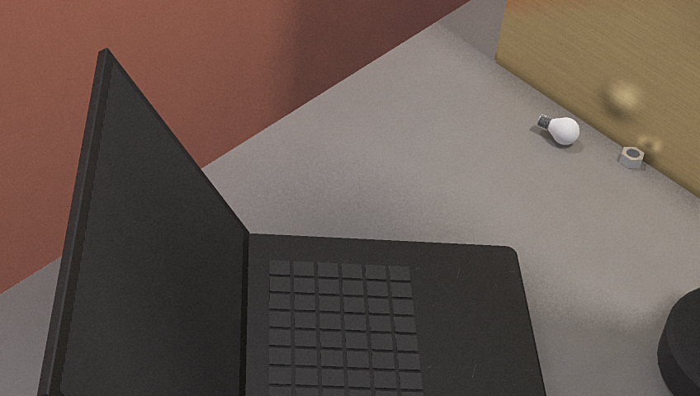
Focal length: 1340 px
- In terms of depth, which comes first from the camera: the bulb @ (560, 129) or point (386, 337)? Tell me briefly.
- Point (386, 337) is the nearer one.
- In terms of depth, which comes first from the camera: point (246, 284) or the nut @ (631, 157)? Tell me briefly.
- Point (246, 284) is the nearer one.
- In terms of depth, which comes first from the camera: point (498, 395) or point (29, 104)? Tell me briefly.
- Point (498, 395) is the nearer one.
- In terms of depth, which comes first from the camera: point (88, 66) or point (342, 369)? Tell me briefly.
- Point (342, 369) is the nearer one.
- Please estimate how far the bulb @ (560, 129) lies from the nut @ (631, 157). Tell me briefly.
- They're about 6.9 centimeters apart.
